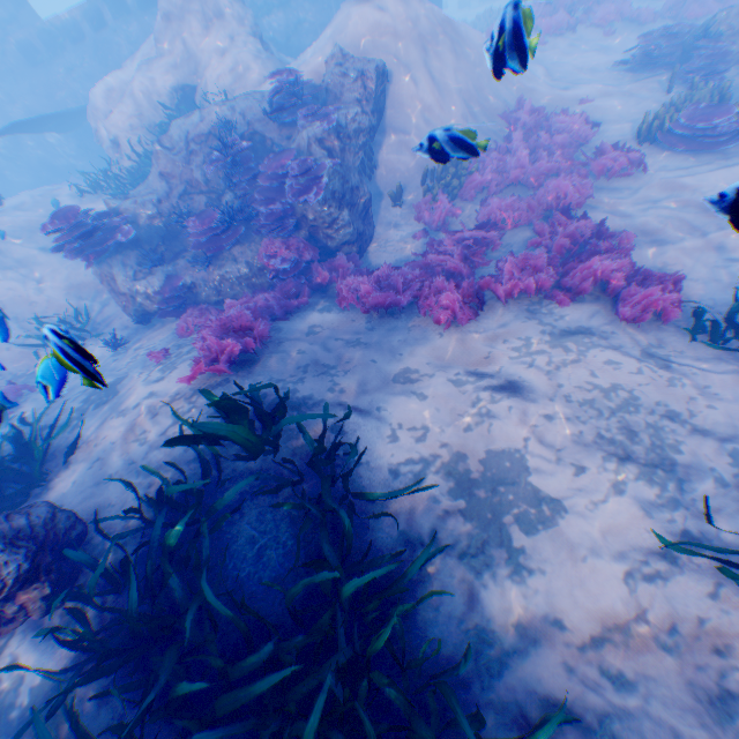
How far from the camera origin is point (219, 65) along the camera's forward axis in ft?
40.6

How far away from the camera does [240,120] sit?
999 centimetres

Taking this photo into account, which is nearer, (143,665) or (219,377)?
(143,665)

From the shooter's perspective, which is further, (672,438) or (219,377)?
(219,377)

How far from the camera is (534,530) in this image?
4.08m

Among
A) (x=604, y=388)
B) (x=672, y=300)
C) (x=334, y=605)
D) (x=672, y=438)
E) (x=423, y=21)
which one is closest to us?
(x=334, y=605)

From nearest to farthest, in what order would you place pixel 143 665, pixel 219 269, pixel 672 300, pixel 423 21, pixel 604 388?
pixel 143 665 → pixel 604 388 → pixel 672 300 → pixel 219 269 → pixel 423 21

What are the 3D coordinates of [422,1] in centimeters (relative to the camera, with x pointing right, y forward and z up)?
(148, 1042, 1037)

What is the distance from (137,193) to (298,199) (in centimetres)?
520

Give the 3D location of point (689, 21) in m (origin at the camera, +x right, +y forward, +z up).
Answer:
(12.42, 14.32, 13.49)

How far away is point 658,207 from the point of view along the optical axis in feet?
26.0

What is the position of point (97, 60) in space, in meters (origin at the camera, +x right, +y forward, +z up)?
(-13.30, 18.08, 15.11)

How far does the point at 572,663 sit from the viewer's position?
3.36 meters

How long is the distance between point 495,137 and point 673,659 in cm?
1246

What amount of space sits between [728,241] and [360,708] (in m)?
9.23

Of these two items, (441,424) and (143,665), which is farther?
(441,424)

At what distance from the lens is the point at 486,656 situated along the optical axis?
345 cm

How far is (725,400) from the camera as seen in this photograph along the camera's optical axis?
15.6 ft

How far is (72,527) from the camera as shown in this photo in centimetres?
460

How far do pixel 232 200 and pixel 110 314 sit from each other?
201 inches

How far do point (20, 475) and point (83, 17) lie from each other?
23.2 m

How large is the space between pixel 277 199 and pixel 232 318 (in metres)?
3.90

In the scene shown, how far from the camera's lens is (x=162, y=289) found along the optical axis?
29.4 ft
